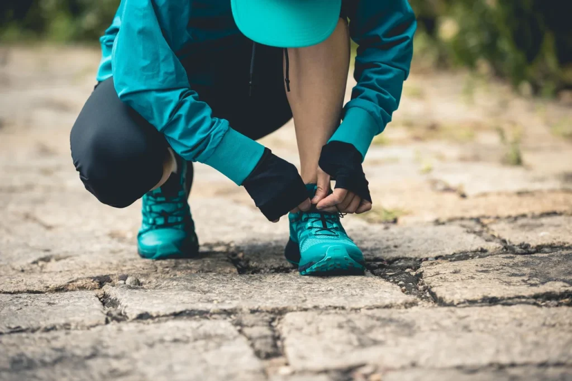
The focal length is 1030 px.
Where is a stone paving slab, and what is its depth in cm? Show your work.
Location: (254, 294)
Endpoints: (105, 296), (410, 296)
Span in the image = 410 − 105 = 305 px
True span ≈ 43.8 cm
Depth = focal length × true span ÷ span in the image = 1030 × 43.8 ÷ 305 = 147.9 cm
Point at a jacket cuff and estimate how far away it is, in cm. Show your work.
Location: (236, 156)
Endpoints: (213, 167), (260, 143)
Span in the image = √((260 − 213)² + (167 − 143)²) = 53 px
True span ≈ 7.7 cm
Depth = focal length × true span ÷ span in the image = 1030 × 7.7 ÷ 53 = 149.6 cm
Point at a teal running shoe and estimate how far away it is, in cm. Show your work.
Location: (168, 219)
Endpoints: (161, 258), (180, 158)
Span in the image = √((180 − 161)² + (258 − 158)²) = 102 px
True span ≈ 17.2 cm
Depth = focal length × true span ÷ span in the image = 1030 × 17.2 ÷ 102 = 173.7 cm
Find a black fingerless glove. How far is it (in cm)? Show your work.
Location: (275, 186)
Endpoints: (262, 156), (287, 212)
Span in the image = √((287 − 262)² + (212 − 156)²) = 61 px
True span ≈ 9.1 cm
Depth = focal length × true span ÷ span in the image = 1030 × 9.1 ÷ 61 = 153.7 cm
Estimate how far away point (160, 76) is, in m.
1.497
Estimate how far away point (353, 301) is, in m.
1.440
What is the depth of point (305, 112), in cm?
159.9
